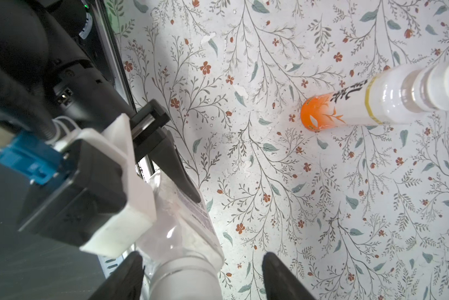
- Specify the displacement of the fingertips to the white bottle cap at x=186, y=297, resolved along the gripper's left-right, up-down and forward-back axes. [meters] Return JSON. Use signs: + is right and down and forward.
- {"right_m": -0.008, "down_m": 0.003, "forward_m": -0.013}
